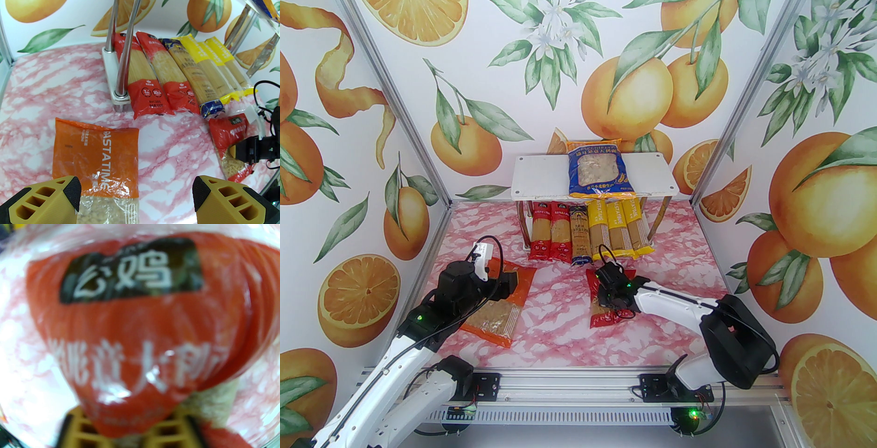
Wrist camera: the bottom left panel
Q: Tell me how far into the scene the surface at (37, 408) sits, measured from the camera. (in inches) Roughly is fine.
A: 5in from the camera.
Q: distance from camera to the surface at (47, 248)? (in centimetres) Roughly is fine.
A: Approximately 11cm.
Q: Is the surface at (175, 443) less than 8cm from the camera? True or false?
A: true
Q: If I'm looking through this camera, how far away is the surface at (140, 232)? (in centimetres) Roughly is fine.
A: Its depth is about 9cm.
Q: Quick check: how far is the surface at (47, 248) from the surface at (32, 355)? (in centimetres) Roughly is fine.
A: 11cm
